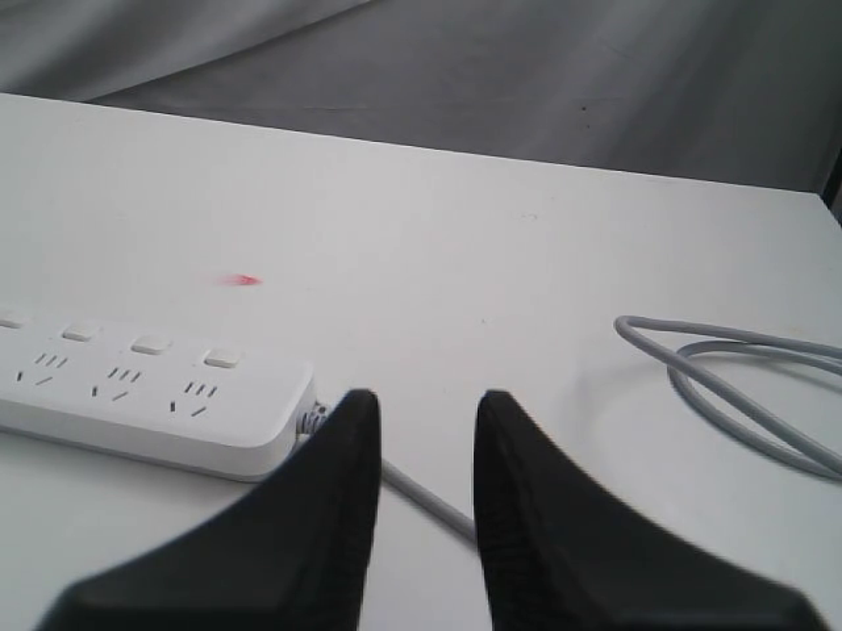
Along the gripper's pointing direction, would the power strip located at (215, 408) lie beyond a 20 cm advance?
Nope

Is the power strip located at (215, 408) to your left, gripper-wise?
Yep

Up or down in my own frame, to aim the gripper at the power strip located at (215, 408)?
Down

